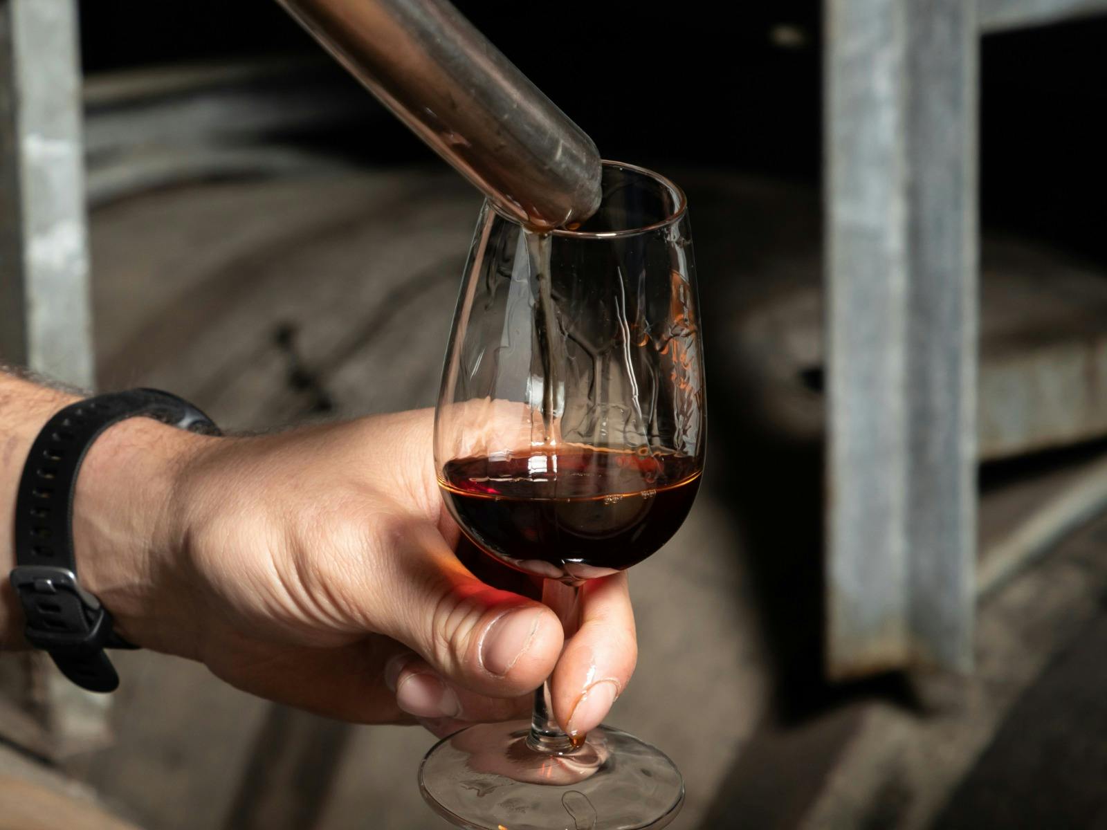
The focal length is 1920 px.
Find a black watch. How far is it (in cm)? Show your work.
Pixel: (53, 531)
Opposite edges: (62, 673), (102, 396)
Apparent span = √((102 − 62)² + (673 − 396)²) = 280 px
Physical span ≈ 7.7 cm
Depth = focal length × physical span / apparent span = 1920 × 7.7 / 280 = 52.8 cm
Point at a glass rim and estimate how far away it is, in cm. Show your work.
Pixel: (625, 232)
Opposite edges: (505, 218), (684, 196)
Apparent span = √((684 − 505)² + (218 − 196)²) = 180 px
Physical span ≈ 4.2 cm
Depth = focal length × physical span / apparent span = 1920 × 4.2 / 180 = 44.8 cm
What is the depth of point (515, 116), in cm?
37.1
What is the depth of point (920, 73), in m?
0.696
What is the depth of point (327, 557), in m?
0.470
